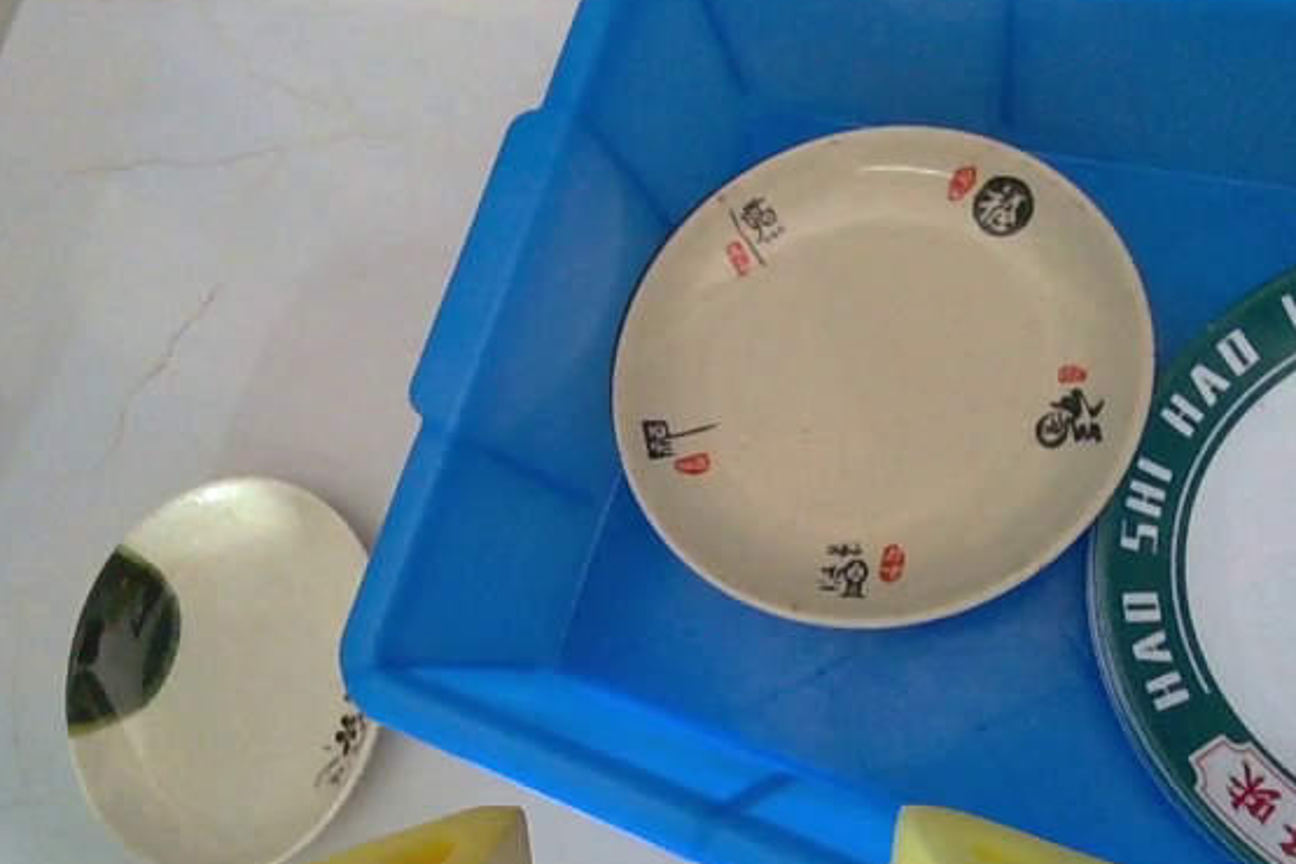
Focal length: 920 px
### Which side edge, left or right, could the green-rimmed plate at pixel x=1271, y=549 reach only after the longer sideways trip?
Left.

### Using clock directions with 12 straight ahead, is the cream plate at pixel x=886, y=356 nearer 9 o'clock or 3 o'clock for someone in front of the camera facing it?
9 o'clock.

